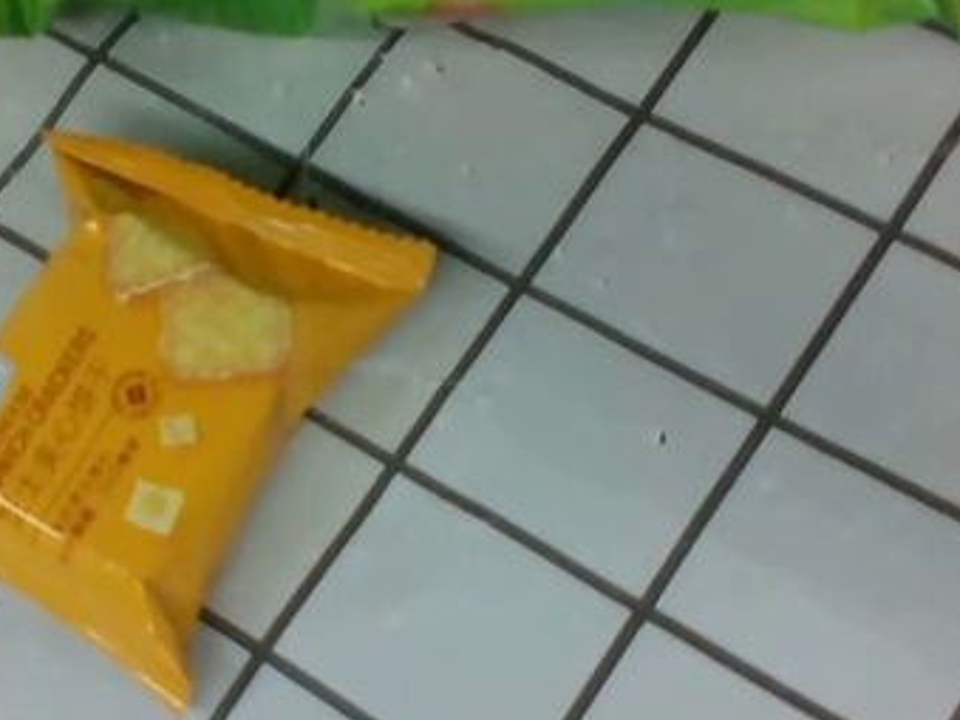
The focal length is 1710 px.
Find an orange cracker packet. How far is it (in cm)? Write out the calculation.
Pixel: (97, 460)
Edges: (19, 588), (246, 188)
Size in pixels = √((246 − 19)² + (588 − 188)²) = 460 px
True size ≈ 7.6 cm
Depth = focal length × true size ÷ size in pixels = 1710 × 7.6 ÷ 460 = 28.3 cm
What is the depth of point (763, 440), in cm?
27.9
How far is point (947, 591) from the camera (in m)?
0.266
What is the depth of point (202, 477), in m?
0.268
